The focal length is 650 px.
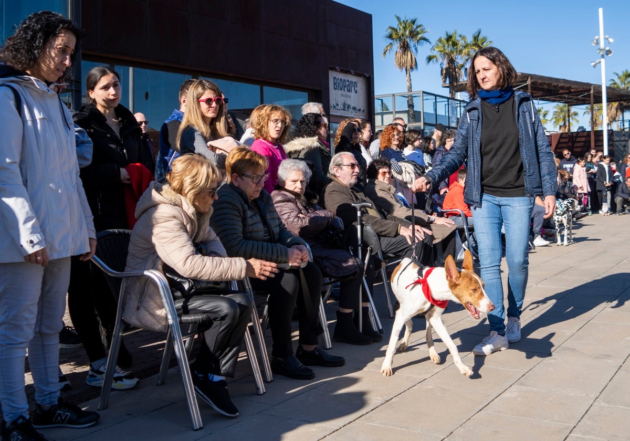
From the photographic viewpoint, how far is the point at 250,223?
4.46 metres

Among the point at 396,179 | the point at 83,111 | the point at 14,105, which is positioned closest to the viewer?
the point at 14,105

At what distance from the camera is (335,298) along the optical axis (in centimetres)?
719

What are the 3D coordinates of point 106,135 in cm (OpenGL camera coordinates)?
(-144, 59, -452)

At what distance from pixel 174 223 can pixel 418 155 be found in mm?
6781

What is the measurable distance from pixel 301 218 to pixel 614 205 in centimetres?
2001

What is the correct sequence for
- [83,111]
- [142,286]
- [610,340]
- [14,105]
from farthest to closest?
[610,340] > [83,111] > [142,286] > [14,105]

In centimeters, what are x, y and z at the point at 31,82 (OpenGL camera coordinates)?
(-142, 69, -327)

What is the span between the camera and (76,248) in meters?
3.41

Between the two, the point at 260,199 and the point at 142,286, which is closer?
the point at 142,286

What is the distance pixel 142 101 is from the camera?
11242 mm

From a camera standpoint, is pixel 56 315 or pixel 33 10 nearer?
pixel 56 315

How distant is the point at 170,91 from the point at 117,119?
7396 millimetres

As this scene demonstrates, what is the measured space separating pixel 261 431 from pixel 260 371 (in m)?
0.79

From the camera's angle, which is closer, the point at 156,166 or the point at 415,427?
the point at 415,427

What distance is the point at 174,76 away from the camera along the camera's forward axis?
39.1 feet

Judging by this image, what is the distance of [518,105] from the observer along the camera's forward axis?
509 cm

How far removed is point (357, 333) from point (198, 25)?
8560mm

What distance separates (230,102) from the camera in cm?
1310

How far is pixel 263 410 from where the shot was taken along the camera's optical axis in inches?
150

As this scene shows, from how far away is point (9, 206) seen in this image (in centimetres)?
305

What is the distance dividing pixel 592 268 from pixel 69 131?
25.8 ft

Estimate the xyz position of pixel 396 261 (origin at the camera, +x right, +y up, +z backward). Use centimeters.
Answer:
(78, -40, -628)
